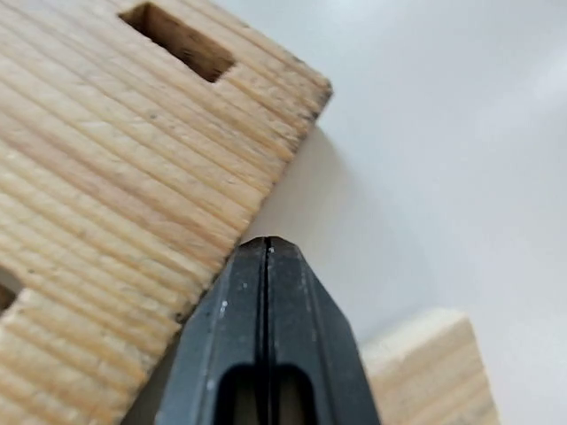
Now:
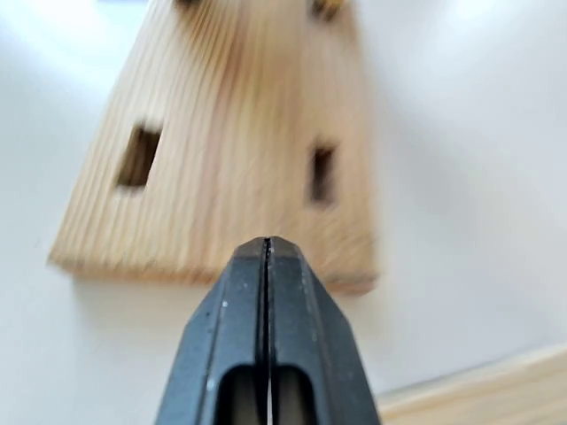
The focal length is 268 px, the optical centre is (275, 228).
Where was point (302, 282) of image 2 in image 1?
on the gripper
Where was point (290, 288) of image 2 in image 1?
on the gripper
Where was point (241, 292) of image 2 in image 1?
on the gripper
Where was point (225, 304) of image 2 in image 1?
on the gripper
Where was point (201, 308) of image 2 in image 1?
on the gripper
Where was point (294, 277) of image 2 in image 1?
on the gripper
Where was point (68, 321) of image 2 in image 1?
out of view
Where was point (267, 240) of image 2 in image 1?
on the gripper
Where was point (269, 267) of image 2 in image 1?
on the gripper
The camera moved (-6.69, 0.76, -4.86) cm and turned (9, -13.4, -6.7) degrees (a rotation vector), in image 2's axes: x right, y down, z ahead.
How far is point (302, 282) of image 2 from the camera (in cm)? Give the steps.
Match in image 1: it moves with the camera, so can't triangulate
Depth ≈ 6.5 cm
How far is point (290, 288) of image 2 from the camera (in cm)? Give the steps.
Match in image 1: it moves with the camera, so can't triangulate
Depth ≈ 6.4 cm
